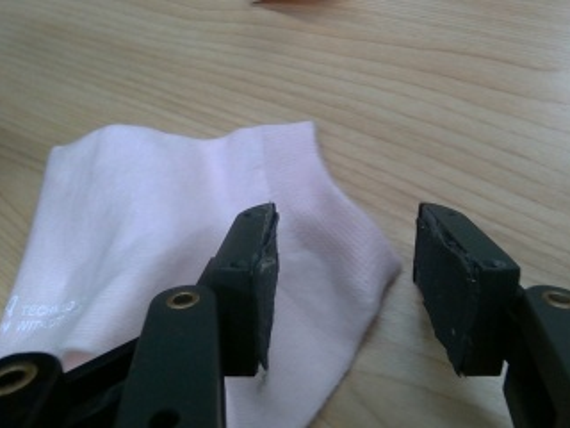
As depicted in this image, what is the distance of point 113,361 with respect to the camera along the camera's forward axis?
66mm

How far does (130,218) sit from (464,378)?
3.89 inches

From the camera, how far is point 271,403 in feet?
0.33

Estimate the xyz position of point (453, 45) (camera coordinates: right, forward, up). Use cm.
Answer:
(6.8, 15.0, 6.8)

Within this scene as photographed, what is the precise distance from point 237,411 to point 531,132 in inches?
4.91

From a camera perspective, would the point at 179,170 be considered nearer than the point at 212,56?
Yes

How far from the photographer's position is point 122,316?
8.6 cm

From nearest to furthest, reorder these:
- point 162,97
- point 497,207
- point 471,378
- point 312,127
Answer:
point 471,378, point 497,207, point 312,127, point 162,97

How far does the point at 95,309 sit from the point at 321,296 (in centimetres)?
5.5

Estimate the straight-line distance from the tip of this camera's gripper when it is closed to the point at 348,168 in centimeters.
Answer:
3.2

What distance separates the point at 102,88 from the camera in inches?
7.24

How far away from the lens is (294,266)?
0.372ft

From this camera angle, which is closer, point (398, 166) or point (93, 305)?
point (93, 305)

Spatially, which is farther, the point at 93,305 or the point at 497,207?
the point at 497,207

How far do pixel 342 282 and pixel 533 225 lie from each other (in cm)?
5.9

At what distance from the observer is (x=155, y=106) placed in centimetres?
17.0

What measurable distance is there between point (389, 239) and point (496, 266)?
50mm

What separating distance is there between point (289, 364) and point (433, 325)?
3.9 cm

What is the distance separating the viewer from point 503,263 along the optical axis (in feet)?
0.22

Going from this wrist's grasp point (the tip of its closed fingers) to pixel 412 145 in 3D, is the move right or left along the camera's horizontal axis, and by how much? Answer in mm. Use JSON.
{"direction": "right", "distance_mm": 26}

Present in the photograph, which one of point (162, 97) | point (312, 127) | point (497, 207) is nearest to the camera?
point (497, 207)

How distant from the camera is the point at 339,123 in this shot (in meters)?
0.14

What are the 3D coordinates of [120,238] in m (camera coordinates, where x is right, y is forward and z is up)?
(-0.045, 0.111, -0.007)

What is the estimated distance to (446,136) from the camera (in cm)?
12.9

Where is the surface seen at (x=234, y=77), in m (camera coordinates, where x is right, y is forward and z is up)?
(-0.021, 0.168, 0.059)

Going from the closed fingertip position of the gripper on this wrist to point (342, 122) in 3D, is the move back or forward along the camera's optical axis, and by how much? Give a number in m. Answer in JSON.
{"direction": "forward", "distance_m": 0.031}

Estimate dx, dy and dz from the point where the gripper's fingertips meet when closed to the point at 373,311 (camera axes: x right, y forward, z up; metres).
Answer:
(0.006, -0.008, -0.018)
